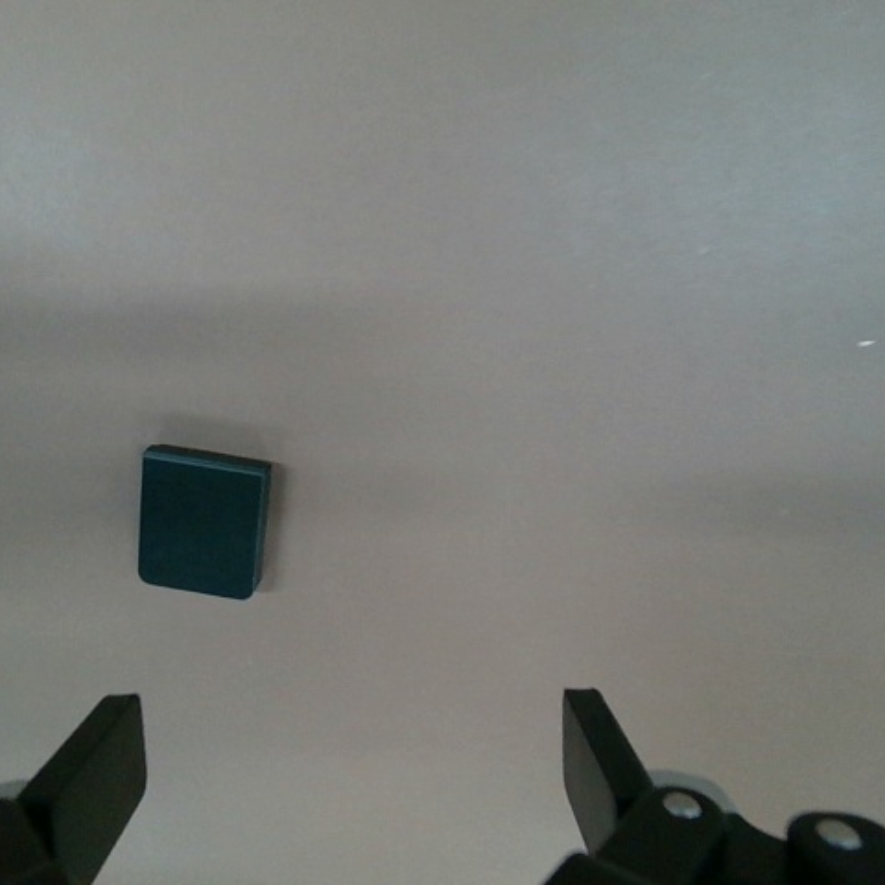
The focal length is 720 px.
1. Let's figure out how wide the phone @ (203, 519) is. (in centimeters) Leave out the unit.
7.2
